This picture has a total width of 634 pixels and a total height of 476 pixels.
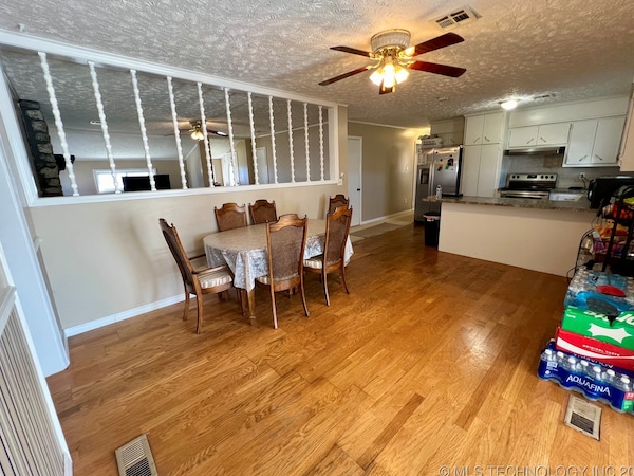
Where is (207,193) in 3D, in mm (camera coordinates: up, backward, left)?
(512, -3088, 1238)

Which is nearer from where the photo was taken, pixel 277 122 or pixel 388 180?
pixel 277 122

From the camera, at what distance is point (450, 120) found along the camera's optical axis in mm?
5727

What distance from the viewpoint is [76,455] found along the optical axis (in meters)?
1.39

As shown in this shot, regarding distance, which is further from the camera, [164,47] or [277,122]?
[277,122]

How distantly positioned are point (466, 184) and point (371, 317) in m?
4.39

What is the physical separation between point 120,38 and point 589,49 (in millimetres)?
3959

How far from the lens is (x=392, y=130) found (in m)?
6.82

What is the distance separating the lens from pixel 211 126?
5.91m

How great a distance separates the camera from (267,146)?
6.69m

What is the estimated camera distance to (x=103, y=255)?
250cm

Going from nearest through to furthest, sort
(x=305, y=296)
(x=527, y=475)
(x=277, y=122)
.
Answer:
(x=527, y=475)
(x=305, y=296)
(x=277, y=122)

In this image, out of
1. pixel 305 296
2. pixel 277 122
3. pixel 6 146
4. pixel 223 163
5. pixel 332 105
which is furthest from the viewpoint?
pixel 223 163

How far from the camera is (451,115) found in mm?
5485

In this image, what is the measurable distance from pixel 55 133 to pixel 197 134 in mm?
3400

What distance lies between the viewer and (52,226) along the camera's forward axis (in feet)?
7.38

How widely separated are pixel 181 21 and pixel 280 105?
261cm

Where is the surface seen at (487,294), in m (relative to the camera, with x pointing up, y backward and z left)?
(-0.59, -2.89, -1.79)

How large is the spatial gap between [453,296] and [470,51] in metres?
2.34

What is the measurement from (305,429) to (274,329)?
985mm

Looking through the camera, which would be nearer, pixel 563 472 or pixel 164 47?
pixel 563 472

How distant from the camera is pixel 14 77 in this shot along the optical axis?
9.60ft

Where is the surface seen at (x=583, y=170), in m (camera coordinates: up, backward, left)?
(1.17, -4.72, -4.63)
